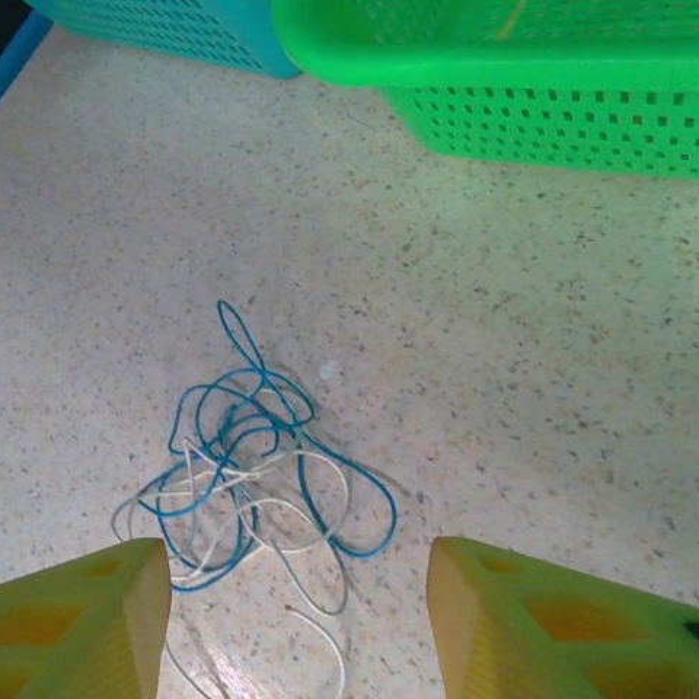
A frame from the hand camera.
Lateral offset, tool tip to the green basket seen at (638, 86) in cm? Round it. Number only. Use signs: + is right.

9

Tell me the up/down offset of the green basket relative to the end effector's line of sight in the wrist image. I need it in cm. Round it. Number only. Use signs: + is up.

7

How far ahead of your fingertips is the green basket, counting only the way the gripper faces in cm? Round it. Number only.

10

